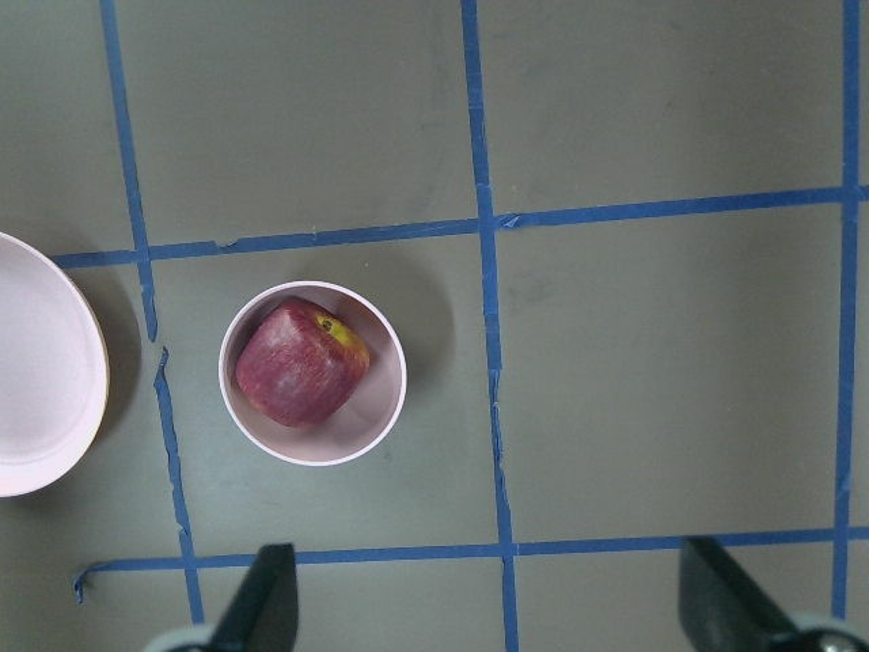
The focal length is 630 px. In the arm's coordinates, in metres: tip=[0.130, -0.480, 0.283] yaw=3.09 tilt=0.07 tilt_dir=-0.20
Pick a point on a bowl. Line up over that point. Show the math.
Bowl: pixel (52, 352)
Spot straight below the gripper: (485, 371)
Error right in the picture ~ -0.313 m
Error up in the picture ~ 0.019 m
Picture right, in the arm's axes = (cos(yaw), sin(yaw)) = (cos(3.09), sin(3.09)) = (-0.999, 0.052)
Picture up, in the arm's axes = (-sin(yaw), cos(yaw)) = (-0.052, -0.999)
Move = error right * picture right + error up * picture up = -0.313 * (-0.999, 0.052) + 0.019 * (-0.052, -0.999) = (0.312, -0.035) m
New position = tip + move = (0.130, -0.480) + (0.312, -0.035) = (0.442, -0.515) m
Distance to move = sqrt(0.312**2 + (-0.035)**2) = 0.314 m
Lined up before the move (within 0.02 m)? 0.314 >= 0.02, so no
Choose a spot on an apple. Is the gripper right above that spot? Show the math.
Apple: pixel (303, 363)
Spot straight below the gripper: (485, 371)
Error right in the picture ~ -0.108 m
Error up in the picture ~ 0.018 m
Picture right, in the arm's axes = (cos(yaw), sin(yaw)) = (cos(3.09), sin(3.09)) = (-0.999, 0.052)
Picture up, in the arm's axes = (-sin(yaw), cos(yaw)) = (-0.052, -0.999)
Move = error right * picture right + error up * picture up = -0.108 * (-0.999, 0.052) + 0.018 * (-0.052, -0.999) = (0.107, -0.024) m
New position = tip + move = (0.130, -0.480) + (0.107, -0.024) = (0.237, -0.504) m
Distance to move = sqrt(0.107**2 + (-0.024)**2) = 0.110 m
Lined up (within 0.02 m)? 0.110 >= 0.02, so no
